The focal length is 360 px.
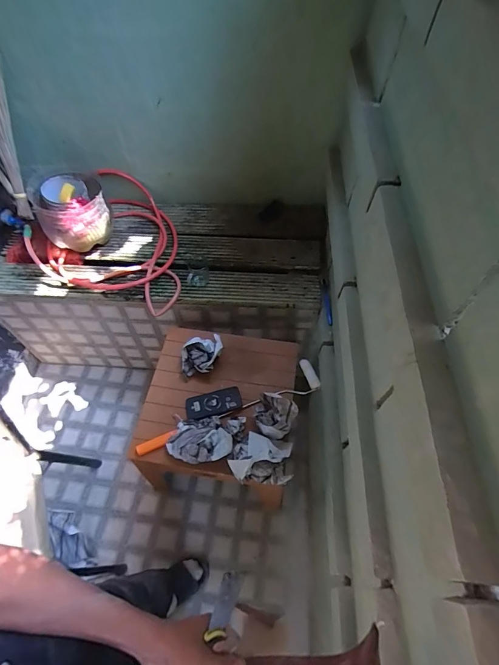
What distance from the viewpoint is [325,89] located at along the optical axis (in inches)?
46.16

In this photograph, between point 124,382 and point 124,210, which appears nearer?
point 124,210

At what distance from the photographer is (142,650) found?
45.3cm

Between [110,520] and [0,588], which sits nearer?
[0,588]

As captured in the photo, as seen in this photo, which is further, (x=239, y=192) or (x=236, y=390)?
(x=239, y=192)

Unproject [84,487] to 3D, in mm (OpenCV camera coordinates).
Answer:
(-644, 606, 1394)

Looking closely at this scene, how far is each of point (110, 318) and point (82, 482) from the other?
66.3cm

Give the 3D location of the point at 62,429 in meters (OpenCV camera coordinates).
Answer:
(-0.794, 0.415, 1.519)

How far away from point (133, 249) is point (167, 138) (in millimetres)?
411

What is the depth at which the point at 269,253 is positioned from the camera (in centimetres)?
136.8

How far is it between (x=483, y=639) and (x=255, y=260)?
1.185 m

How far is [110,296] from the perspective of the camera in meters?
1.231

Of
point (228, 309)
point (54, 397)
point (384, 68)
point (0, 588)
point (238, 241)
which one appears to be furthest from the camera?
point (54, 397)

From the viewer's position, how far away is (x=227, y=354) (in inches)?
47.78

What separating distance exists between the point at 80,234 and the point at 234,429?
837 millimetres

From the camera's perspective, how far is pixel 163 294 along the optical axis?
125.4 centimetres

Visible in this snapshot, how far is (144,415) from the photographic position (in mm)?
1092

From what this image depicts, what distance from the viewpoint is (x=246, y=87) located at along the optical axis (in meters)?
1.123

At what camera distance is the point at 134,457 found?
1037 millimetres

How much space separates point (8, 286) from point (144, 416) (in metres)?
0.676

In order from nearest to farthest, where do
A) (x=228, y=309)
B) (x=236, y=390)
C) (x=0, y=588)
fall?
(x=0, y=588) < (x=236, y=390) < (x=228, y=309)

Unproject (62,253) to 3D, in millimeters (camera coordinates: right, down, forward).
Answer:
(-680, -286, 1301)

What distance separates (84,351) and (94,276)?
442 millimetres
